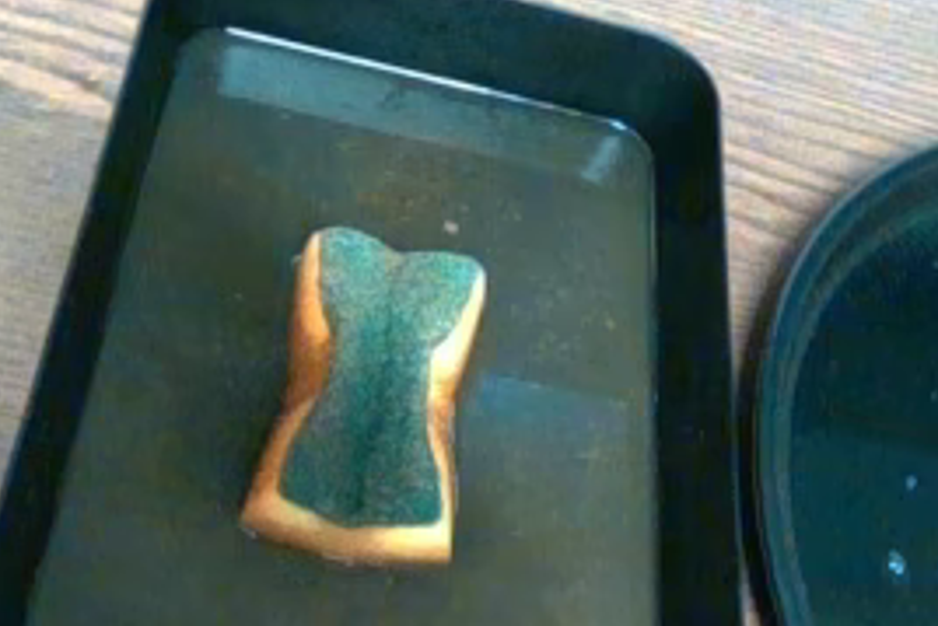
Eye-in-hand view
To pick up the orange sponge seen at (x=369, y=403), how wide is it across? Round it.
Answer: 5 centimetres
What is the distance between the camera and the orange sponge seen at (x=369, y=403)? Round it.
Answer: 30 centimetres
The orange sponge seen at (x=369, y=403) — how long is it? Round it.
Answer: 9 centimetres
